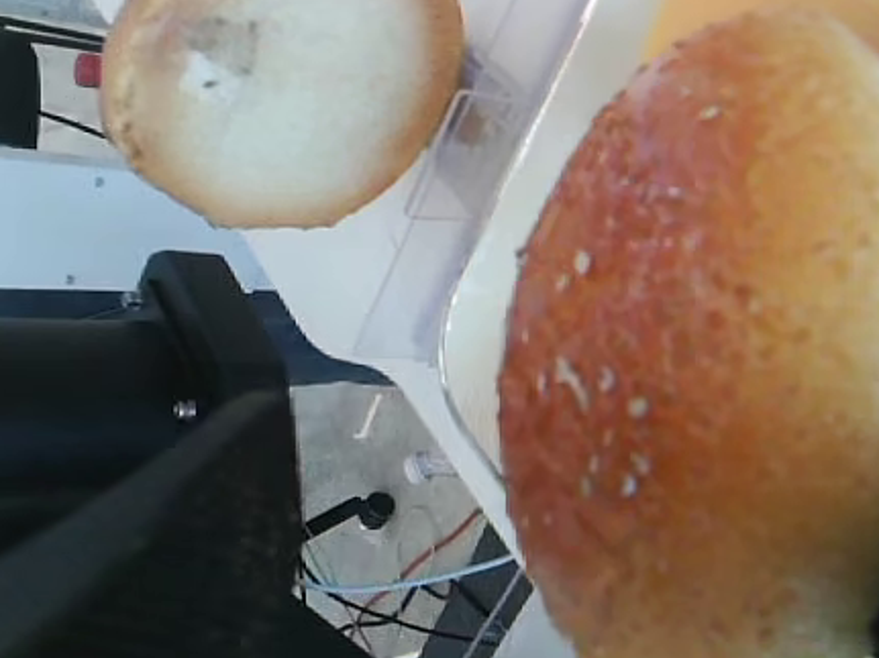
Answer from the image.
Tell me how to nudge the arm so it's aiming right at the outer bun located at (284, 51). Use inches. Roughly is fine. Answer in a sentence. To point right at the outer bun located at (284, 51), I need to shift 3 in to the left and 1 in up.
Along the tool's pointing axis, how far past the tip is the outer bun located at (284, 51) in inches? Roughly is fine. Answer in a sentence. The remaining forward travel before the fingers are even with the outer bun located at (284, 51) is 6 in.
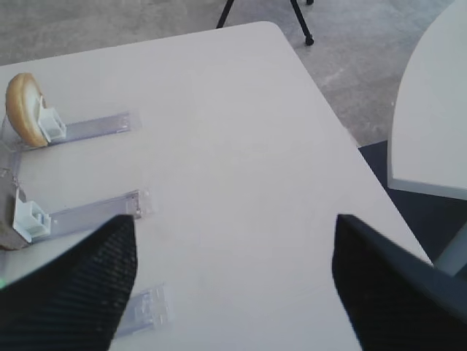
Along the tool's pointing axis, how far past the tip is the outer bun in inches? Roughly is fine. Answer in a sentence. The remaining forward travel before the fingers are even with the outer bun is 13 in.
